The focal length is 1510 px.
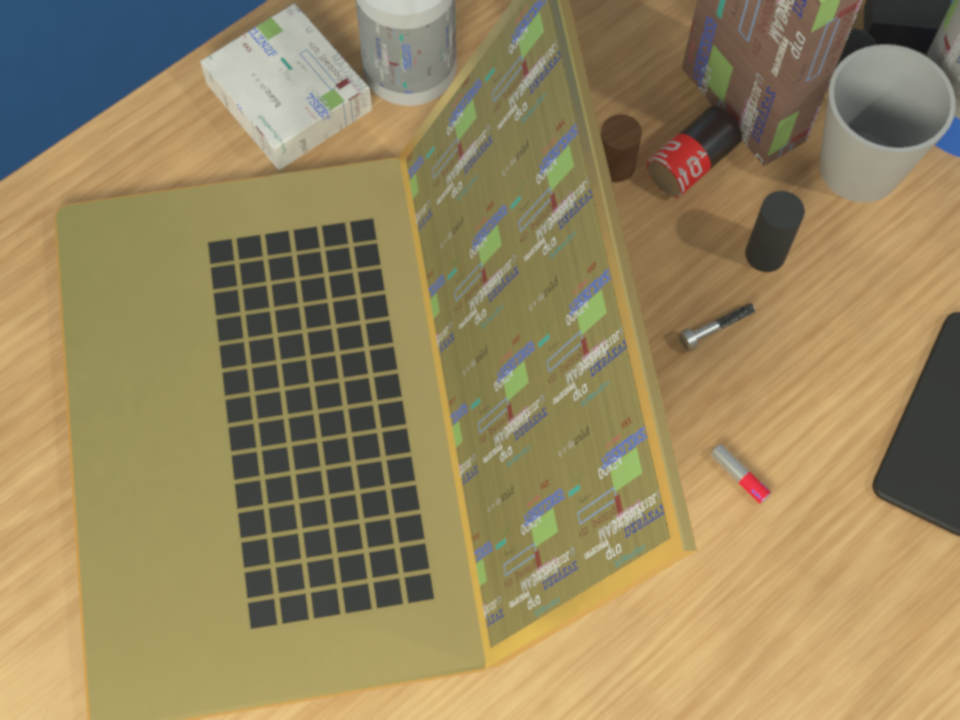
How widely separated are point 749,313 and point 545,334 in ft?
0.664

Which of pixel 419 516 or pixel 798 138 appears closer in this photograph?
pixel 419 516

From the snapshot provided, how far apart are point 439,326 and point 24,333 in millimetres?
274

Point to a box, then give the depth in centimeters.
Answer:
(287,85), 103.0 centimeters

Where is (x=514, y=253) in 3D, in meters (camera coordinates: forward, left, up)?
(0.878, -0.020, 0.062)

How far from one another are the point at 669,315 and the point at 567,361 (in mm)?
195

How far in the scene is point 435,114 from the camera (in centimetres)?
98.0

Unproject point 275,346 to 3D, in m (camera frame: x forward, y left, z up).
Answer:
(0.973, 0.132, 0.009)

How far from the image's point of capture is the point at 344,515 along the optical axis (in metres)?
0.927

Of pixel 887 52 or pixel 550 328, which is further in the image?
pixel 887 52

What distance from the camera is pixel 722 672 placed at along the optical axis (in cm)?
90.4

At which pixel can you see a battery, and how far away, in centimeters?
(740, 473), 94.3 centimeters

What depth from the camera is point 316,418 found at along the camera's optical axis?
37.54 inches

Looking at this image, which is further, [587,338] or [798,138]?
[798,138]

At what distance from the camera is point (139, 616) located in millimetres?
903

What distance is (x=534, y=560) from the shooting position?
0.845m

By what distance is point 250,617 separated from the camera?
2.960 ft

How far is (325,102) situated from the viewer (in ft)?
3.362

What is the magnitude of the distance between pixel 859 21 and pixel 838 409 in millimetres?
304
